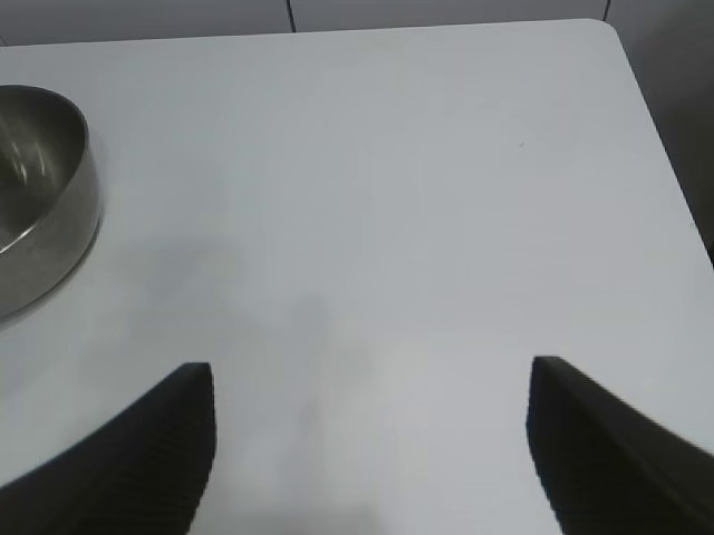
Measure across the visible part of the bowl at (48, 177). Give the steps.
Actual span ≈ 15.5 cm
Opposite edges: (49, 91), (49, 290)
Span in the image = 290 − 91 = 199 px
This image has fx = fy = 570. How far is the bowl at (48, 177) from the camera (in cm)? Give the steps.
Depth = focal length × actual span / span in the image = 570 × 15.5 / 199 = 44.4 cm
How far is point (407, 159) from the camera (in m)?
0.479
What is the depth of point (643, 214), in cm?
42.8
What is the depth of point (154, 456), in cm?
9.1
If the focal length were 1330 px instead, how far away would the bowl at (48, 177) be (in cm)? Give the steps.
Depth = focal length × actual span / span in the image = 1330 × 15.5 / 199 = 103.6 cm
